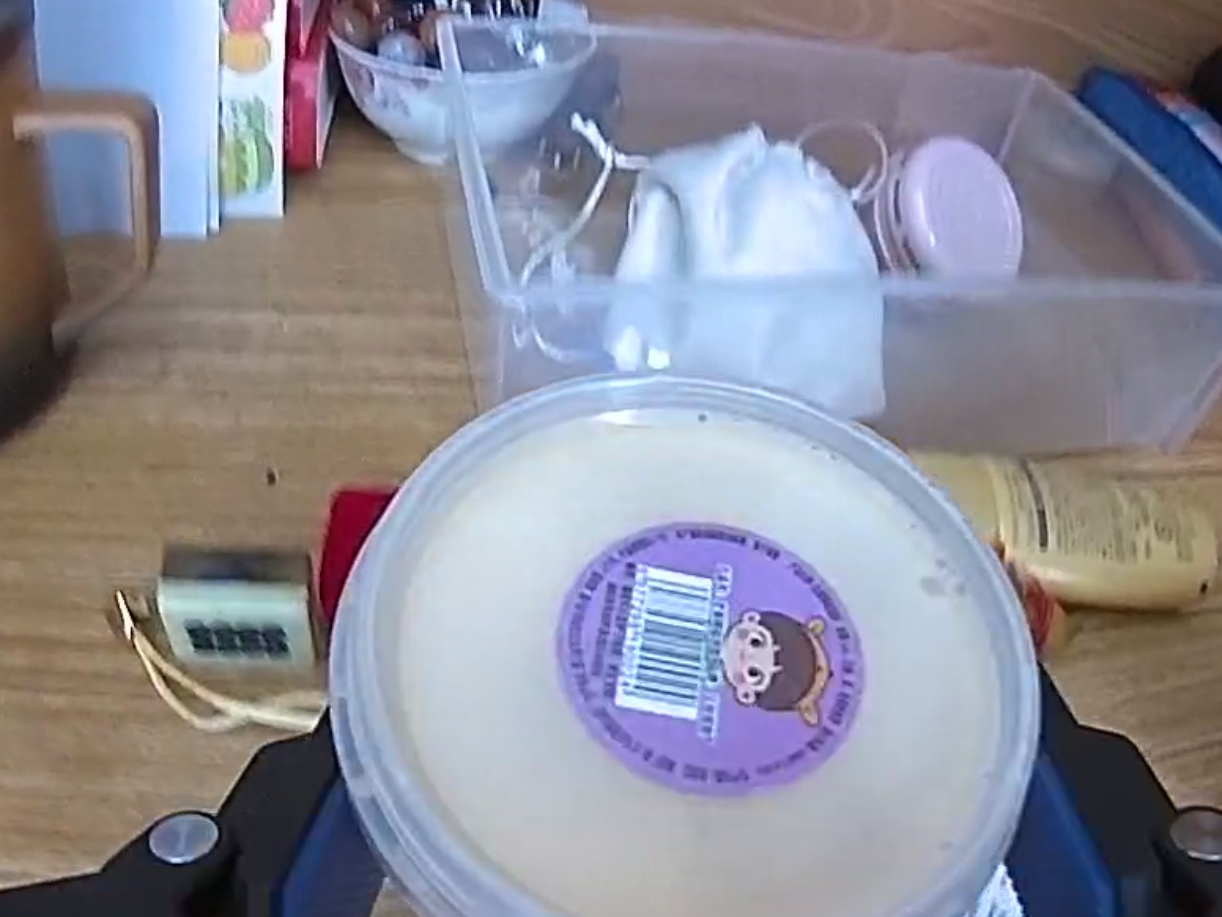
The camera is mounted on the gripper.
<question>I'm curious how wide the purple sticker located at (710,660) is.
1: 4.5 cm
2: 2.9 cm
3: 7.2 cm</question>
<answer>2</answer>
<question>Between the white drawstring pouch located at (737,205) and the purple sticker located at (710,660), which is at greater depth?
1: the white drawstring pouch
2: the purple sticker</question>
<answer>1</answer>
